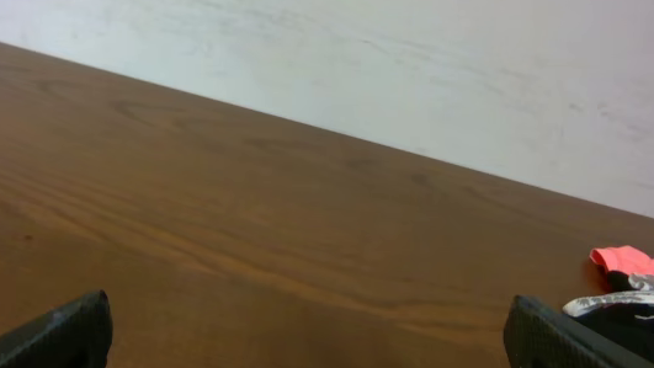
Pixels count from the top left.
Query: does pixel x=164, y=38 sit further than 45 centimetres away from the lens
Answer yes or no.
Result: Yes
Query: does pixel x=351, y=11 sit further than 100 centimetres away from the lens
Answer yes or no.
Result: No
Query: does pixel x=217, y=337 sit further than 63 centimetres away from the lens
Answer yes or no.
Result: No
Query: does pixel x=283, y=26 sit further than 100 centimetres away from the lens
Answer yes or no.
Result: No
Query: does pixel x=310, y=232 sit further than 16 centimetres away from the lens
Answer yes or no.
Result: Yes
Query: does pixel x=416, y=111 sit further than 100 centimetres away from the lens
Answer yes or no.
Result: No
